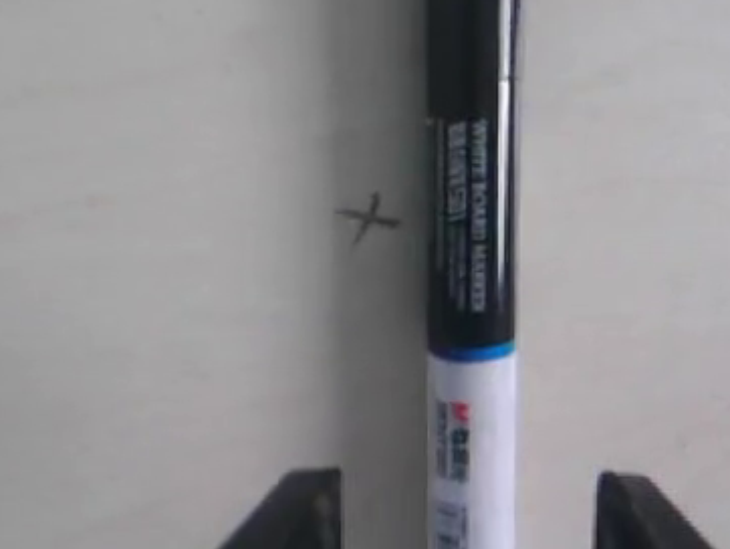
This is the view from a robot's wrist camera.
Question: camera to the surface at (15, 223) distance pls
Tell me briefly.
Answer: 151 mm.

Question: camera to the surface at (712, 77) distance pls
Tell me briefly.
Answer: 163 mm.

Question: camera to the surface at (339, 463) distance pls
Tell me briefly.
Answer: 170 mm.

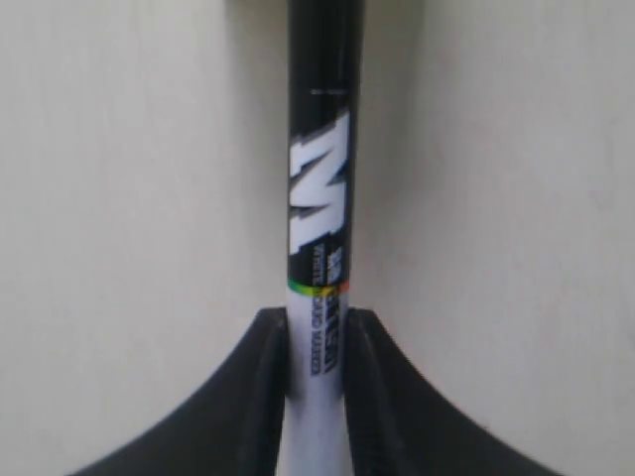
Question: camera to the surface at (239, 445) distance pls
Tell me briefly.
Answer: 64 mm.

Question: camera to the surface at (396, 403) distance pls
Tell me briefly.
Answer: 77 mm.

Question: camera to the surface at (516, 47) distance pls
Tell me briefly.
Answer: 133 mm.

